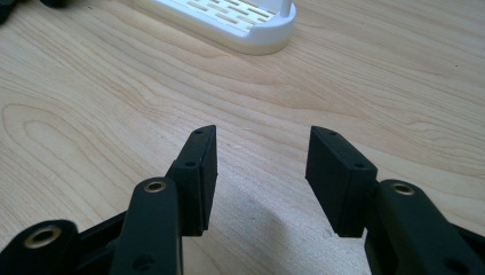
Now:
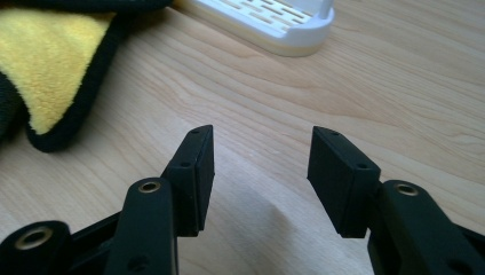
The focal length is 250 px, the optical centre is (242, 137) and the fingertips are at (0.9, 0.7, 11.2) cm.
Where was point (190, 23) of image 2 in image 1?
[156, 25]
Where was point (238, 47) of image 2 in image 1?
[205, 48]
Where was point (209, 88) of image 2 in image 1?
[175, 89]
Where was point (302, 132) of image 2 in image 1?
[264, 126]
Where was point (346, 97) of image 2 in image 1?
[309, 92]
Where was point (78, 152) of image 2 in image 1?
[40, 155]
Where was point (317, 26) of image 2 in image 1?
[279, 24]
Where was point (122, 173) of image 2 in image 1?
[86, 174]
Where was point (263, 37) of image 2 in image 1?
[228, 37]
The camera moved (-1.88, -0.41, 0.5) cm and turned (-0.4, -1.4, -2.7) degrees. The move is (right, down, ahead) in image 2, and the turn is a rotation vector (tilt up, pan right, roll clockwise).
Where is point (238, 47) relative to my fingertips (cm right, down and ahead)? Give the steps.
Same point in image 1: (205, 48)
Lens distortion: small
Without the rotation = (205, 48) rotated by (0.4, 1.4, 2.7) degrees = (215, 45)
Disparity in x = 215 - 238 = -23 px
Pixels from centre = 215 - 242 = -27 px
Depth = (focal length * move right - pixels from centre * move ahead) / disparity = (250 * (-1.88) - (-27) * 0.5) / (-23) = (-470 - (-13.5)) / (-23) = -456.5 / (-23) = 19.8 cm
Right of the camera = (x - centre x) * depth / focal length = (238 - 242) * 19.8 / 250 = -0.3 cm
Down from the camera = (y - centre y) * depth / focal length = (47 - 137) * 19.8 / 250 = -7.1 cm
Offset = (right, down, depth) - fingertips = (-0.3, -7.1, 19.8) - (0.9, 0.7, 11.2) = (-1.2, -7.8, 8.6) cm
Between the fingers? no
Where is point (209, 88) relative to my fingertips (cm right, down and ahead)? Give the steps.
Same point in image 1: (175, 89)
Lens distortion: small
Without the rotation = (175, 89) rotated by (0.4, 1.4, 2.7) degrees = (184, 85)
Disparity in x = 184 - 209 = -25 px
Pixels from centre = 184 - 242 = -58 px
Depth = (focal length * move right - pixels from centre * move ahead) / disparity = (250 * (-1.88) - (-58) * 0.5) / (-25) = (-470 - (-29)) / (-25) = -441 / (-25) = 17.6 cm
Right of the camera = (x - centre x) * depth / focal length = (209 - 242) * 17.6 / 250 = -2.3 cm
Down from the camera = (y - centre y) * depth / focal length = (88 - 137) * 17.6 / 250 = -3.4 cm
Offset = (right, down, depth) - fingertips = (-2.3, -3.4, 17.6) - (0.9, 0.7, 11.2) = (-3.2, -4.1, 6.4) cm
Between the fingers? no
